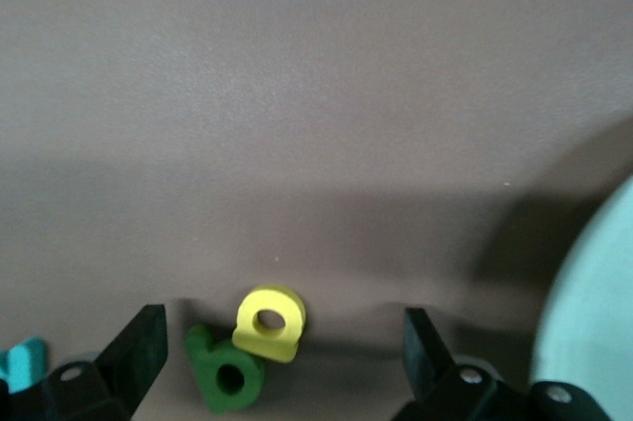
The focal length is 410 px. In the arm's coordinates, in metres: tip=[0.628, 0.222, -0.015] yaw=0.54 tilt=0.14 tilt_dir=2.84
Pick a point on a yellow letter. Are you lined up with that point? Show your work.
Yellow letter: at (269, 322)
Going straight down, the gripper lands at: (288, 318)
Offset right in the image ≈ -0.005 m
Offset up in the image ≈ 0.003 m
Image right, in the arm's axes = (cos(yaw), sin(yaw)) = (cos(0.54), sin(0.54)) = (0.858, 0.514)
Image up, in the arm's axes = (-sin(yaw), cos(yaw)) = (-0.514, 0.858)
Move = offset right · image right + offset up · image up = -0.005 · (0.858, 0.514) + 0.003 · (-0.514, 0.858) = (-0.006, 0.000) m
Goal = tip + move = (0.628, 0.222) + (-0.006, 0.000) = (0.622, 0.222) m
Length of the move = √((-0.006)² + 0.000²) = 0.006 m
Lined up (within 0.02 m)? 0.006 < 0.02, so yes
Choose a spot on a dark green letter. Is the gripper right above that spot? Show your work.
Dark green letter: at (224, 371)
Going straight down, the gripper lands at: (288, 318)
Offset right in the image ≈ -0.021 m
Offset up in the image ≈ -0.014 m
Image right, in the arm's axes = (cos(yaw), sin(yaw)) = (cos(0.54), sin(0.54)) = (0.858, 0.514)
Image up, in the arm's axes = (-sin(yaw), cos(yaw)) = (-0.514, 0.858)
Move = offset right · image right + offset up · image up = -0.021 · (0.858, 0.514) + (-0.014) · (-0.514, 0.858) = (-0.011, -0.023) m
Goal = tip + move = (0.628, 0.222) + (-0.011, -0.023) = (0.617, 0.199) m
Length of the move = √((-0.011)² + (-0.023)²) = 0.025 m
Lined up (within 0.02 m)? 0.025 ≥ 0.02, so no
